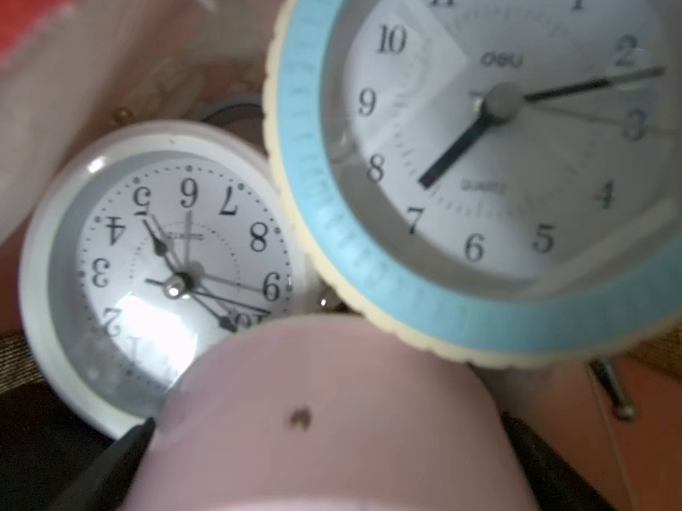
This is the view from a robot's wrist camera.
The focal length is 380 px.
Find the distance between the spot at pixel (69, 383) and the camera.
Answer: 3.9 inches
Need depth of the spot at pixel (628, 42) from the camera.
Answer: 2.7 inches
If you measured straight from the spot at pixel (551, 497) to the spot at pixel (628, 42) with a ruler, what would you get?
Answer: 3.0 inches
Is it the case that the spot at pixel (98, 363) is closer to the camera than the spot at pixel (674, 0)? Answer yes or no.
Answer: no
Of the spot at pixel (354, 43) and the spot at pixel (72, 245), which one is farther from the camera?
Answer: the spot at pixel (72, 245)
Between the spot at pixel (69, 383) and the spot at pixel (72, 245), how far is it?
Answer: 1.4 inches
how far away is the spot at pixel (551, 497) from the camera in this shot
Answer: 2.9 inches
